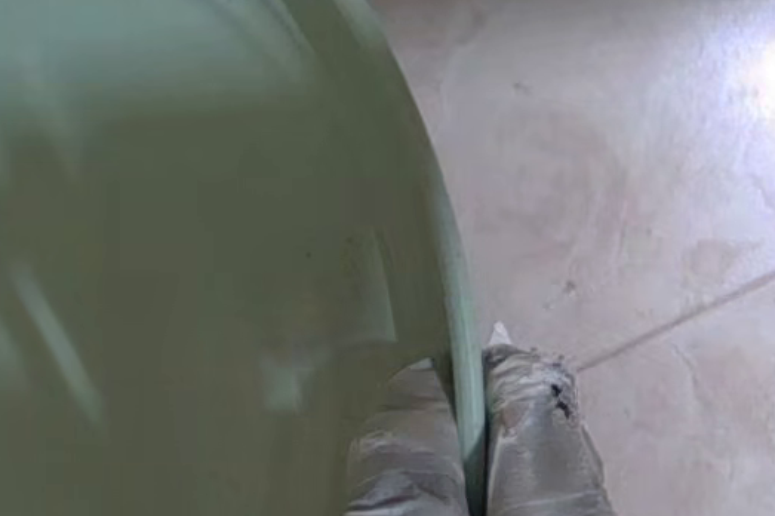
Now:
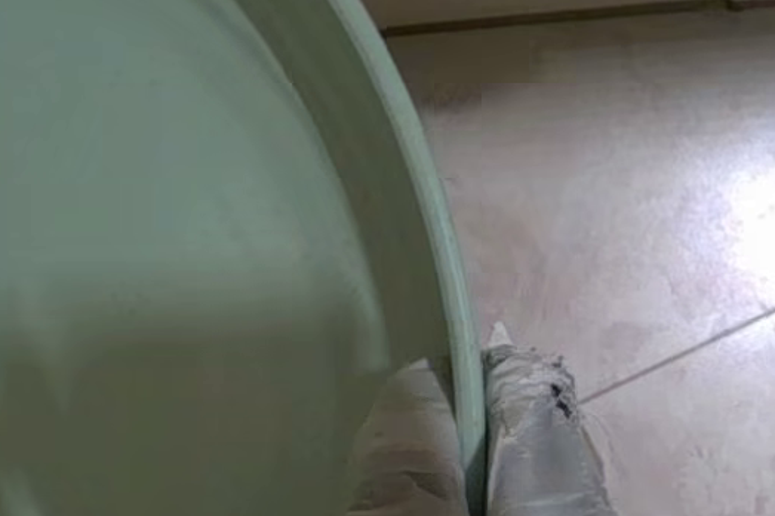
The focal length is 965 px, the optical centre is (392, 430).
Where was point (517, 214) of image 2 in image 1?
[592, 121]
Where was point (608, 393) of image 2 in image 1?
[691, 319]
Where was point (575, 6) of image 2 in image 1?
out of view
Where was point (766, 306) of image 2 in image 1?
out of view
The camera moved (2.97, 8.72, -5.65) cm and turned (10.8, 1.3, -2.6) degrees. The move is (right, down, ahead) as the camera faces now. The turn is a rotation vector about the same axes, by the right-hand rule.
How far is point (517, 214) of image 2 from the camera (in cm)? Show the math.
Same point in image 1: (592, 121)
Lens distortion: small
Corrected for the turn = (592, 121) rotated by (-10.8, -1.3, 2.6) degrees = (571, 321)
Shift in y = 321 - 214 = 107 px
Pixels from centre = 321 - 430 = -109 px
Depth = (focal length * move down - pixels from centre * move ahead) / shift = (965 * 8.72 - (-109) * (-5.65)) / 107 = (8414.8 - 615.85) / 107 = 7798.95 / 107 = 72.9 cm
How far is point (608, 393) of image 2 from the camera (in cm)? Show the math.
Same point in image 1: (691, 319)
Lens distortion: small
Corrected for the turn = (691, 319) rotated by (-10.8, -1.3, 2.6) degrees = (667, 515)
Shift in y = 515 - 393 = 122 px
Pixels from centre = 515 - 430 = 85 px
Depth = (focal length * move down - pixels from centre * move ahead) / shift = (965 * 8.72 - 85 * (-5.65)) / 122 = (8414.8 - (-480.25)) / 122 = 8895.05 / 122 = 72.9 cm
